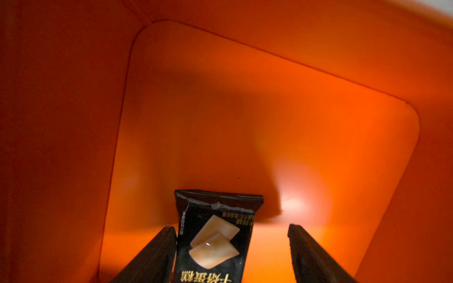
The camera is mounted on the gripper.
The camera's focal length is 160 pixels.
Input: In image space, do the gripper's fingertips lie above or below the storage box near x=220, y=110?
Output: The gripper's fingertips appear below the storage box near x=220, y=110 in the photo.
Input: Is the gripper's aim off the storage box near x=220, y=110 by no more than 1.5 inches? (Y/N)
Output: N
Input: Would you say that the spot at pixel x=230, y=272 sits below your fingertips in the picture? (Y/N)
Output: Y.
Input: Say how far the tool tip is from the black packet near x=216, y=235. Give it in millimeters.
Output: It's 9 millimeters.
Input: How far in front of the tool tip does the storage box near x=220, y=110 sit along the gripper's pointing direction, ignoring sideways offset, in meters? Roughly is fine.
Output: Roughly 0.03 meters ahead of the tips.
